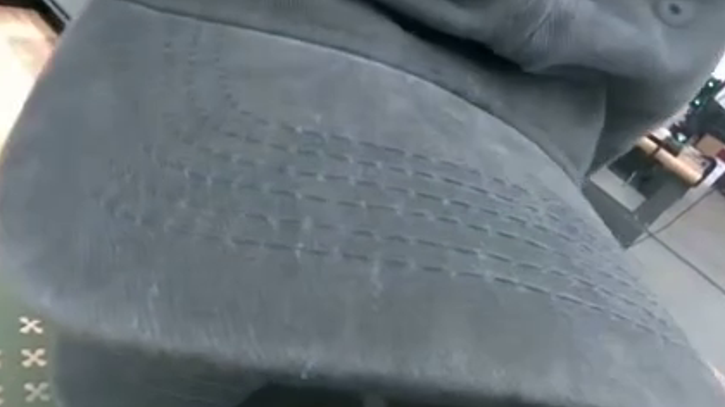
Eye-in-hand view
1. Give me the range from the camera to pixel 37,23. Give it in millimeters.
591 mm.
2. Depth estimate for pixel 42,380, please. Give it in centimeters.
14.7 cm.
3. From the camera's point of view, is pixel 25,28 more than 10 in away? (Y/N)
Y.
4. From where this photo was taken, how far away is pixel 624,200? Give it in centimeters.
248.0 cm.
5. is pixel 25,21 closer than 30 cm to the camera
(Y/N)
N.
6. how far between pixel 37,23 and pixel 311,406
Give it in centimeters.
67.3 cm.
